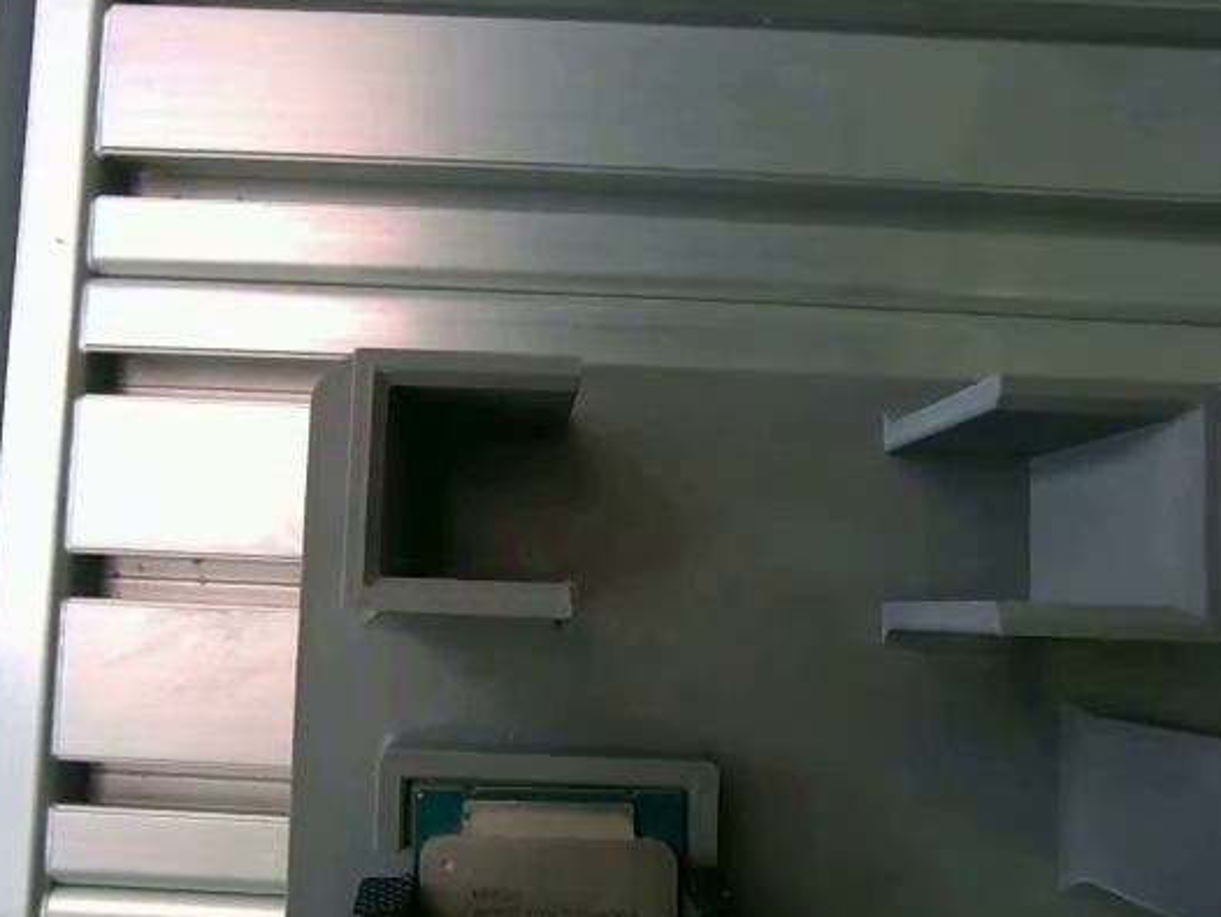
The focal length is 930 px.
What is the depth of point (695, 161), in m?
0.182
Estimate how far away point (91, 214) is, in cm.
18.4
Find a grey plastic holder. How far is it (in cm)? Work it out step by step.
Position in the image: (1122, 516)
Endpoints: (1052, 636), (1058, 381)
Apparent span = √((1058 − 1052)² + (636 − 381)²) = 255 px
True span ≈ 3.7 cm
Distance = focal length × true span ÷ apparent span = 930 × 3.7 ÷ 255 = 13.5 cm
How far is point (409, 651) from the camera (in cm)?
17.0
